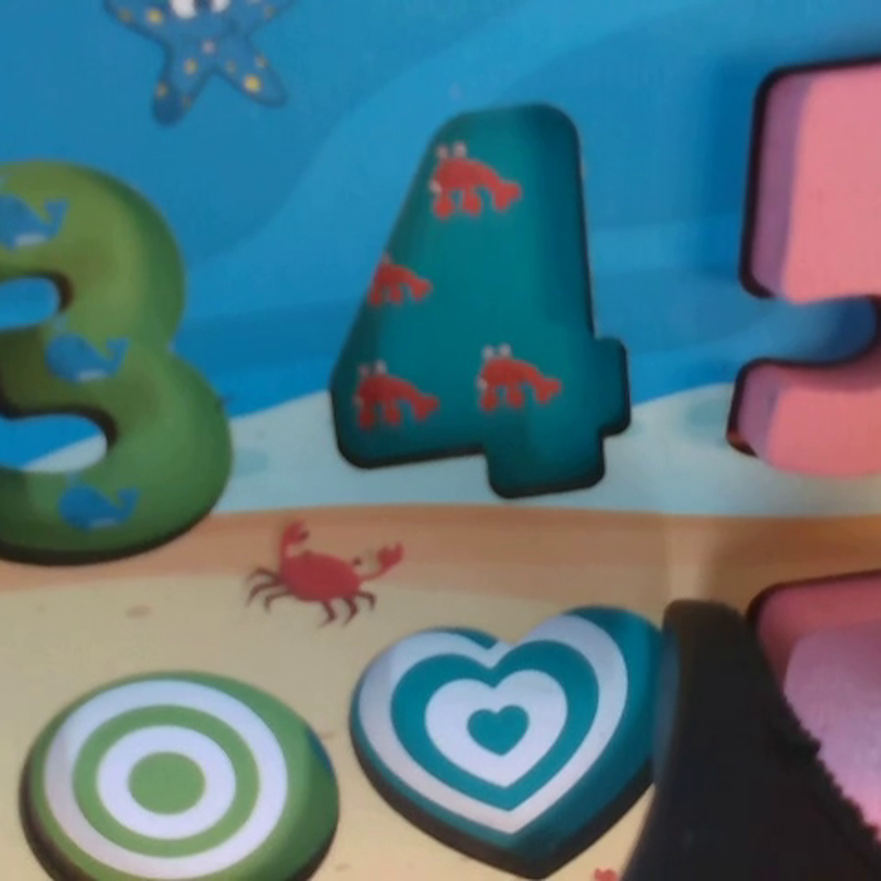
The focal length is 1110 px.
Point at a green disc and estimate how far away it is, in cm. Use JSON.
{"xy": [173, 775], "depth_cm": 12.7}
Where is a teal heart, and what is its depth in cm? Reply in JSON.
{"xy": [498, 733], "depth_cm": 12.9}
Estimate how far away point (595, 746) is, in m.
0.13
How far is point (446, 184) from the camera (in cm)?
10.7
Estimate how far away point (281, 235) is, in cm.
10.5
